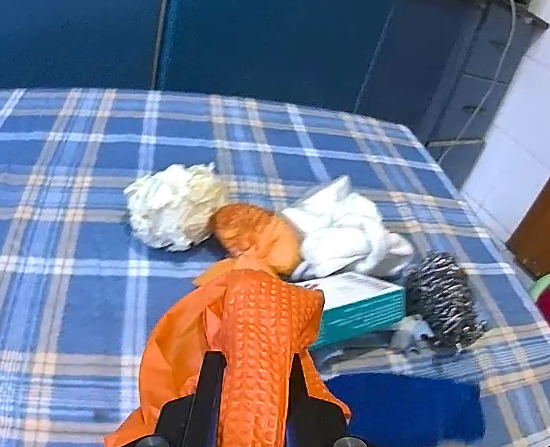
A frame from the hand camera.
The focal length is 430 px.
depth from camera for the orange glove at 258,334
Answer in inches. approximately 4.2 in
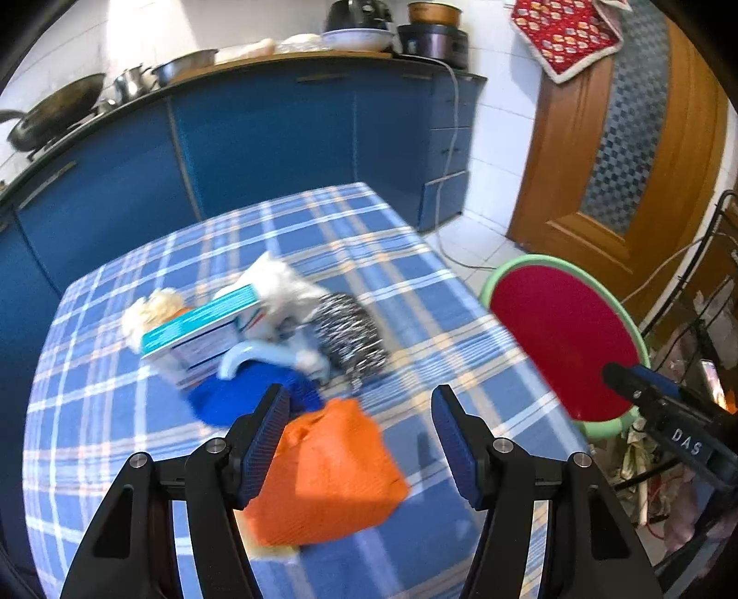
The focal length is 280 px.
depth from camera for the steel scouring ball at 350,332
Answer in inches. approximately 7.1 in
